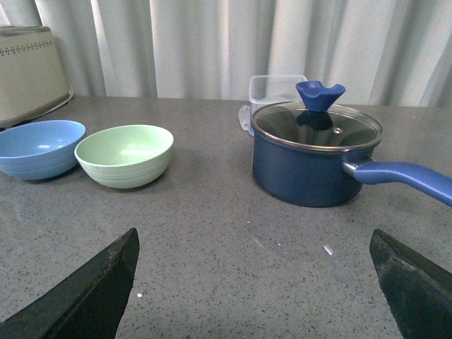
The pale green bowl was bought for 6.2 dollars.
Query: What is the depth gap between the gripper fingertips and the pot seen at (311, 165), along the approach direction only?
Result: 21.2 cm more.
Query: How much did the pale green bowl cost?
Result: 6.2 dollars
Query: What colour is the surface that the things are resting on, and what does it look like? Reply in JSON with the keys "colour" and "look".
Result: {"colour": "grey", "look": "flat and speckled, with a few light marks"}
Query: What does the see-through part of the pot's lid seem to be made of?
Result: Glass
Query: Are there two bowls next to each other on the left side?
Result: Yes, there are.
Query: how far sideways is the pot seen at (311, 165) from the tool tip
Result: Around 9.1 cm right.
